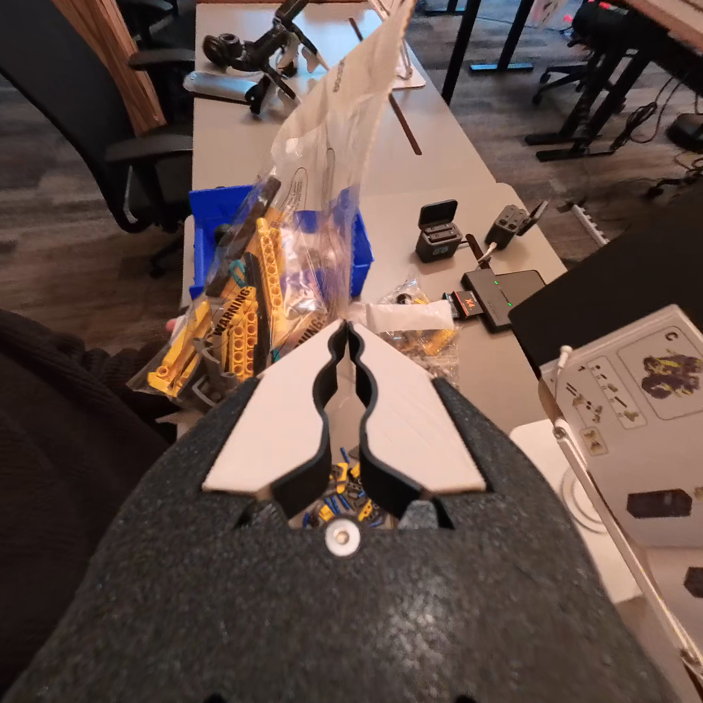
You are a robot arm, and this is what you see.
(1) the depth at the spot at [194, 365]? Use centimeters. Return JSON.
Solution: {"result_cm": 20.7}
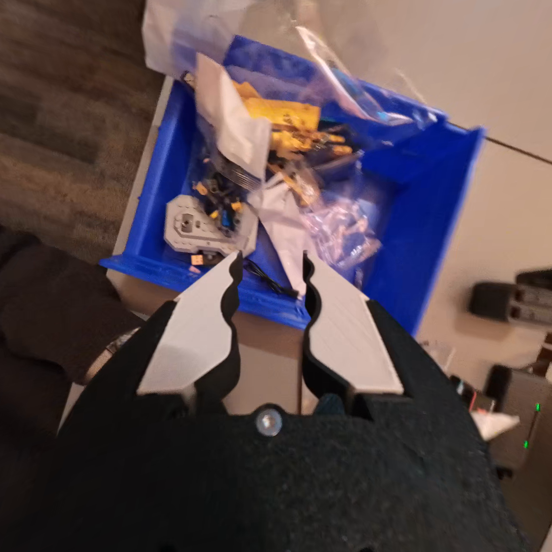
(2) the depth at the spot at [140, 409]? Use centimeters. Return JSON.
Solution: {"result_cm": 5.8}
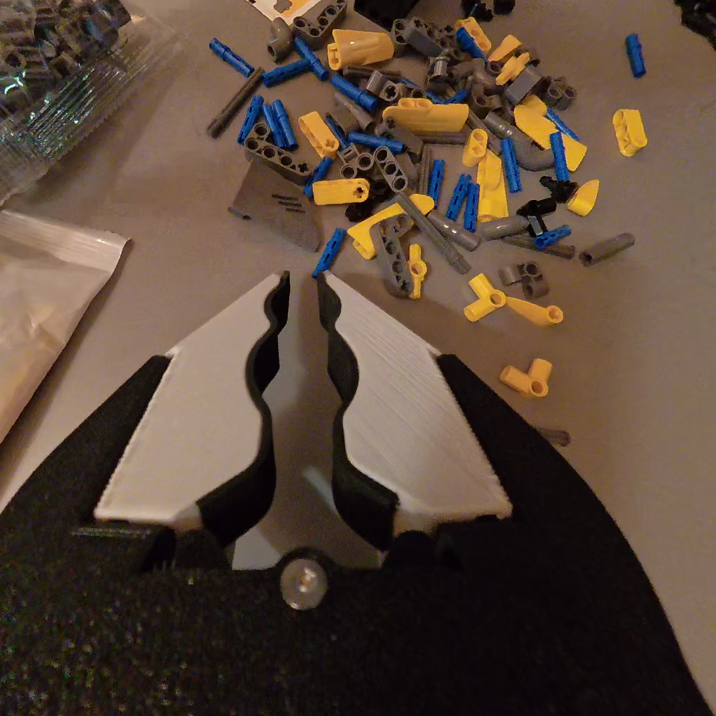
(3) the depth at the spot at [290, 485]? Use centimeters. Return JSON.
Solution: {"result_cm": 15.3}
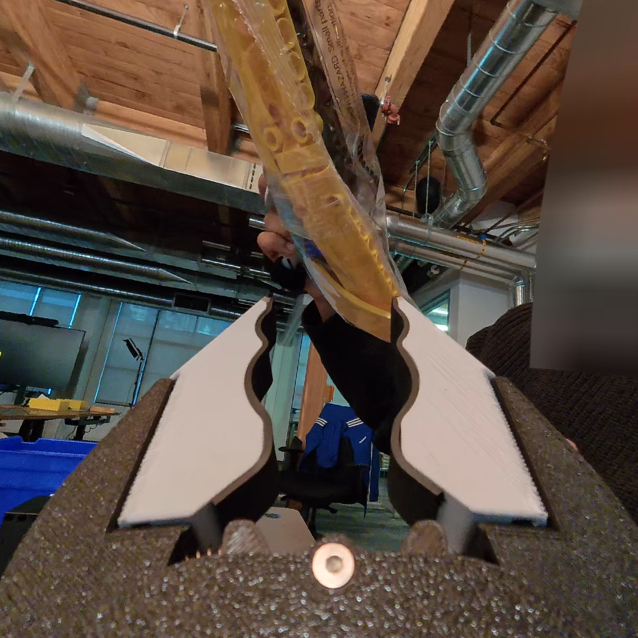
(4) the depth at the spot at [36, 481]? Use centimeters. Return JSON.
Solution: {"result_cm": 53.0}
